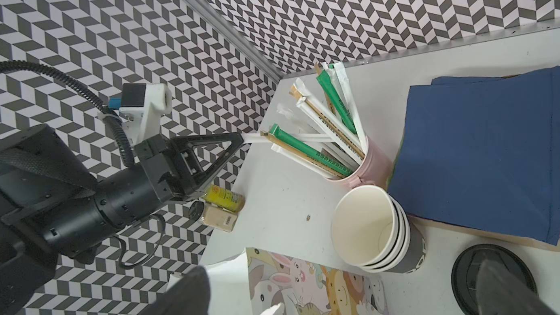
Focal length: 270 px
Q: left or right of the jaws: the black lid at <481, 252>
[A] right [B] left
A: A
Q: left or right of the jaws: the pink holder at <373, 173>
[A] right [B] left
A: A
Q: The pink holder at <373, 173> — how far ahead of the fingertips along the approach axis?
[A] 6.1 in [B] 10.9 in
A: B
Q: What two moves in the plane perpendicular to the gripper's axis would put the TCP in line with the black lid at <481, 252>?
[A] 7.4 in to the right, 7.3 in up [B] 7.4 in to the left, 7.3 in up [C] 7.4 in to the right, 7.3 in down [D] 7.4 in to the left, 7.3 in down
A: C
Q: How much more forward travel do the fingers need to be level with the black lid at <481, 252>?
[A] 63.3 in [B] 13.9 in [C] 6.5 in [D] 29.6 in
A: C
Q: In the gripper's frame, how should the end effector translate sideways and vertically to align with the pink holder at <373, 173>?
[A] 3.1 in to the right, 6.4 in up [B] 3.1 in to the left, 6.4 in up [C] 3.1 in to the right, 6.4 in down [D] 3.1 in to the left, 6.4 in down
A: C
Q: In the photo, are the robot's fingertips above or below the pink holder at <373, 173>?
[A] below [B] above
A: A
